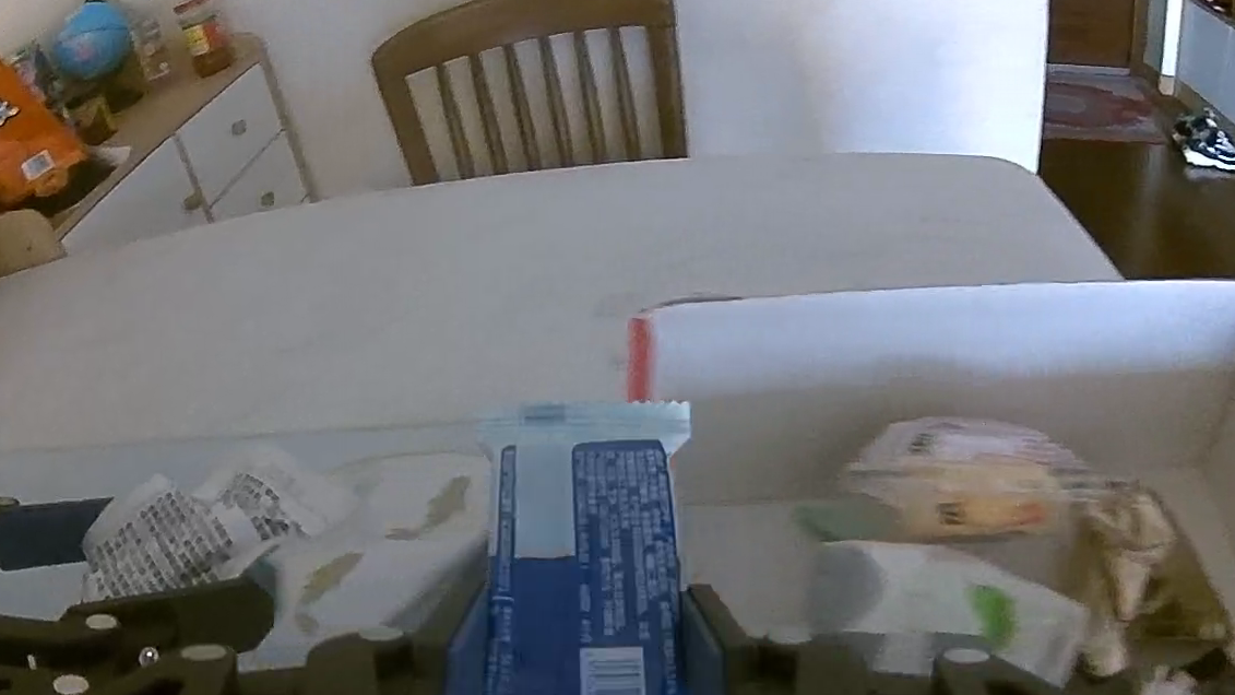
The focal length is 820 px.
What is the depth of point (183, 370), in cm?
54.4
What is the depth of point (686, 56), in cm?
116.5
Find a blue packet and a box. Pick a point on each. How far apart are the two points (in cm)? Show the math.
Blue packet: pixel (584, 683), depth ≈ 13.0 cm
Box: pixel (1185, 387), depth ≈ 28.7 cm
Gap in the image plane ≈ 26.9 cm
Depth gap = 28.7 - 13.0 = 15.7 cm
Total distance = sqrt(gap in the image plane^2 + depth gap^2) = sqrt(26.9^2 + 15.7^2) = 31.1 cm
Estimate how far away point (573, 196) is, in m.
0.613
